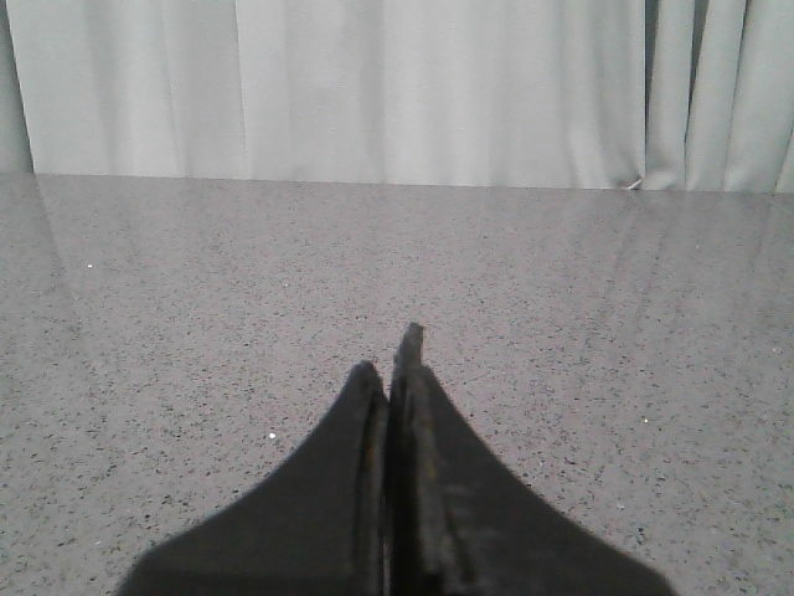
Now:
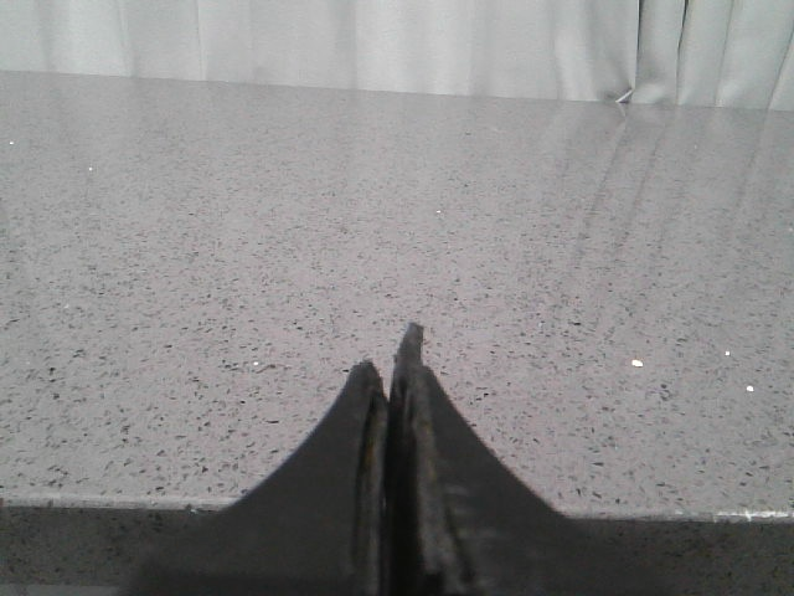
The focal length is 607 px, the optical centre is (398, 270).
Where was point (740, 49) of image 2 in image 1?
[744, 139]
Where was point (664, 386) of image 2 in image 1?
[640, 530]
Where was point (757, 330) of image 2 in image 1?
[728, 467]
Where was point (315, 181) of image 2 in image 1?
[349, 301]
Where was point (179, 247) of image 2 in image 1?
[237, 382]
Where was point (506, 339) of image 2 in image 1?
hidden
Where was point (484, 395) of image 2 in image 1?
hidden
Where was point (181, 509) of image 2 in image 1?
out of view
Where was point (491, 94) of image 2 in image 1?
[510, 185]
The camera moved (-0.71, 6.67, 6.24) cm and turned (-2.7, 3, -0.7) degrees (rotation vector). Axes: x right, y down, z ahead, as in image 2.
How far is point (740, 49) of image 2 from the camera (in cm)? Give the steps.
In image 1: (744, 139)
Lens distortion: small
Corrected for the turn = (744, 139) rotated by (2.7, -3, 0.7) degrees = (708, 117)
Shift in y = 117 − 49 = 68 px
Pixels from centre = 117 − 270 = -153 px
Depth = (focal length × move down − pixels from centre × move ahead) / shift = (607 × 6.67 − (-153) × 6.24) / 68 = (4048.69 − (-954.72)) / 68 = 5003.41 / 68 = 73.6 cm
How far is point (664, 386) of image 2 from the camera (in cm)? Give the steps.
In image 1: (640, 530)
Lens distortion: small
Corrected for the turn = (640, 530) rotated by (2.7, -3, 0.7) degrees = (597, 495)
Shift in y = 495 − 386 = 109 px
Pixels from centre = 495 − 270 = 225 px
Depth = (focal length × move down − pixels from centre × move ahead) / shift = (607 × 6.67 − 225 × 6.24) / 109 = (4048.69 − 1404) / 109 = 2644.69 / 109 = 24.3 cm
